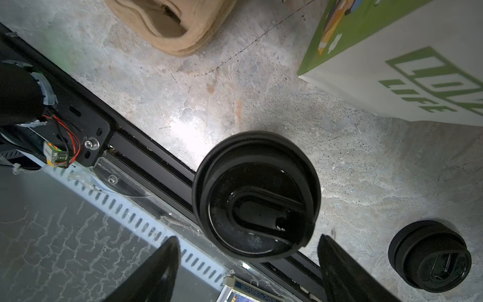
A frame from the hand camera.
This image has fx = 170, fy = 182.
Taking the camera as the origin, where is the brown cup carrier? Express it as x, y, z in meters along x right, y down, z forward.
(-0.072, -0.120, 0.175)
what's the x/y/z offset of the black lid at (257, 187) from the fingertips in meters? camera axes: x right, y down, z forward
(0.007, -0.029, 0.008)
